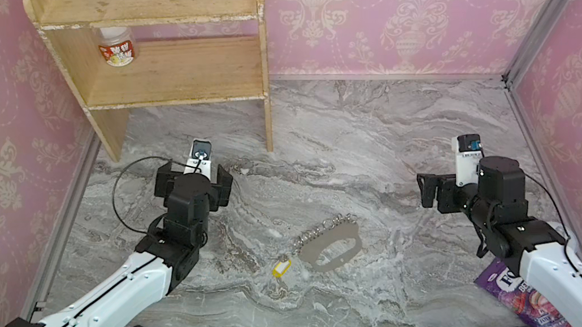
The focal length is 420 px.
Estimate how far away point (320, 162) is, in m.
1.049
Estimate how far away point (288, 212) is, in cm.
96.1
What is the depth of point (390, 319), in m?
0.811
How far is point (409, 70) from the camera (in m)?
1.265
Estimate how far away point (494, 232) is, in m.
0.625
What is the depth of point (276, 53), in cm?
121.1
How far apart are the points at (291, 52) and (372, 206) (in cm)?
49.5
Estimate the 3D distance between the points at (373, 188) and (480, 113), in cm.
40.0
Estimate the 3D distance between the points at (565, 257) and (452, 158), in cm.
51.3
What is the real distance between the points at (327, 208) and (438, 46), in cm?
57.5
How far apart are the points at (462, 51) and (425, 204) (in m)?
0.596
